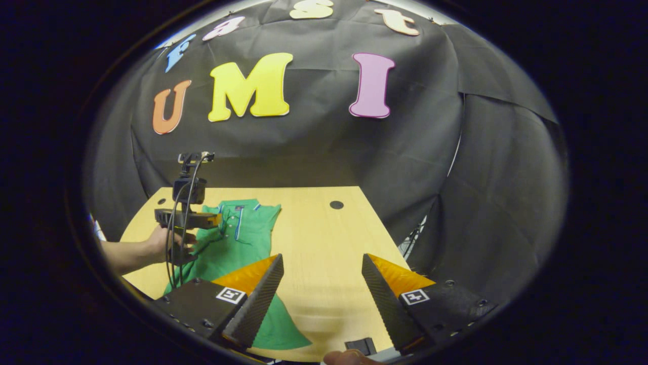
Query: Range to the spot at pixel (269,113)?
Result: 0.503m
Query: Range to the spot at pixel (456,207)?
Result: 0.508m
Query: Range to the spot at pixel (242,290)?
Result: 0.074m
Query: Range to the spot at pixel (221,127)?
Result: 0.508m
